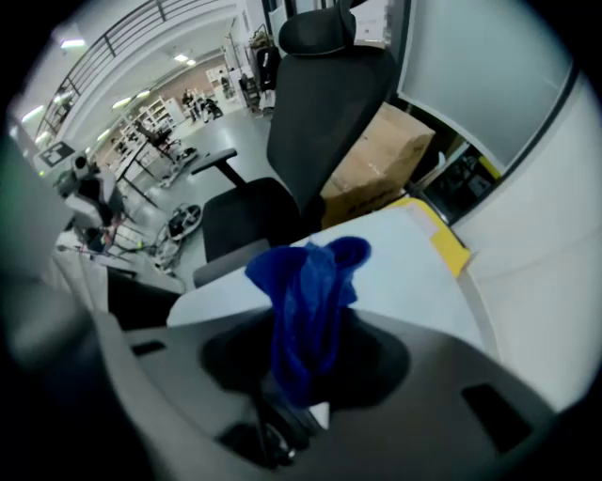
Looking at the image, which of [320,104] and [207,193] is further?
[207,193]

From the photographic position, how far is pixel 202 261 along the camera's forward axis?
1.055 m

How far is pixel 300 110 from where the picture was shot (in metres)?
0.319

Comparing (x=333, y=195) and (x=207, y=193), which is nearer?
(x=333, y=195)

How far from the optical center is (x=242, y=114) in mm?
2470

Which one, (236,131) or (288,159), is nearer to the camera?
(288,159)

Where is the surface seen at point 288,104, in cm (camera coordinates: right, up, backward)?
(-5.5, 42.7, -36.2)

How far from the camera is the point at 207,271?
0.329 metres

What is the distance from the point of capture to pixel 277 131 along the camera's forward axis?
47.1cm

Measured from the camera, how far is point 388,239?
0.253 m

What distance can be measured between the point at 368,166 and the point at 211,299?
34.30 inches

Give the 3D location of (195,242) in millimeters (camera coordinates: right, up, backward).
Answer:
(-1037, -72, -1136)

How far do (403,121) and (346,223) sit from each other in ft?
2.578

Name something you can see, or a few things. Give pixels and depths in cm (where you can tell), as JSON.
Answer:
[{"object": "cardboard box", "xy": [376, 161], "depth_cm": 65.9}, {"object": "table", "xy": [400, 268], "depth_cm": 22.6}, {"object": "chair", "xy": [315, 123], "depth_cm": 28.5}, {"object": "cloth", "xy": [310, 302]}]

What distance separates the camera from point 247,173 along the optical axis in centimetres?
148.8

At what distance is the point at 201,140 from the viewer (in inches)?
84.48

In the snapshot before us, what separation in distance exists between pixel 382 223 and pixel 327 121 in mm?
244

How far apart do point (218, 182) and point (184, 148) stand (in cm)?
196.9
